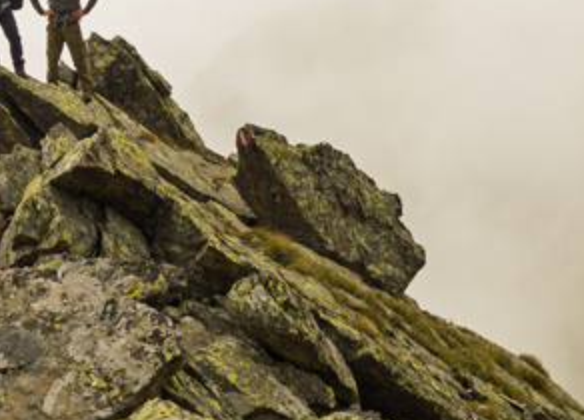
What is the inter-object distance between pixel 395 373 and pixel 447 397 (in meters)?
3.13

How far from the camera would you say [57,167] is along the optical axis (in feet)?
90.3

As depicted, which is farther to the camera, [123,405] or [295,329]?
[295,329]

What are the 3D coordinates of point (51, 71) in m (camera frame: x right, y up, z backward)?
(-10.72, 6.24, -39.44)

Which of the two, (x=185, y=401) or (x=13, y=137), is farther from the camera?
(x=13, y=137)

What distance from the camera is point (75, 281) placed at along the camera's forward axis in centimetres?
2066

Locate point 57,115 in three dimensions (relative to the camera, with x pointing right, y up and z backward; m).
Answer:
(-9.53, 3.88, -35.88)

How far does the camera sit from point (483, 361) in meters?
37.3

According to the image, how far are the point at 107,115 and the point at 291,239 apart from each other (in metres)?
10.2

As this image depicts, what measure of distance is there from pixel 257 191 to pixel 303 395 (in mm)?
16181

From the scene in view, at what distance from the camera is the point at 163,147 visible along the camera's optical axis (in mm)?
40949

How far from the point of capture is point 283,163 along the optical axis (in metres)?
38.3

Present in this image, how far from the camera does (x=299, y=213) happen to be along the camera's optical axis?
124ft

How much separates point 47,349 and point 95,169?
9190 millimetres

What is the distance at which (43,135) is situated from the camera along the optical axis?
36268 millimetres

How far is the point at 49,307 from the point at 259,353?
6.51 metres

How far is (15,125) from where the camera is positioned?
34848mm

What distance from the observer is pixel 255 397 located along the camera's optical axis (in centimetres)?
2164

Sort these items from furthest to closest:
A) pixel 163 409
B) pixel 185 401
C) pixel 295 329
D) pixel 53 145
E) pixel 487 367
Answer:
pixel 487 367 > pixel 53 145 > pixel 295 329 > pixel 185 401 > pixel 163 409

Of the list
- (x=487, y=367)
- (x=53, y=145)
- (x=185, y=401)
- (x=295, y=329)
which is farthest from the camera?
(x=487, y=367)

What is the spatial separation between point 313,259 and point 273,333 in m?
12.0

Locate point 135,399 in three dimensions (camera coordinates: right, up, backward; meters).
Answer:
(-3.15, -3.86, -17.40)
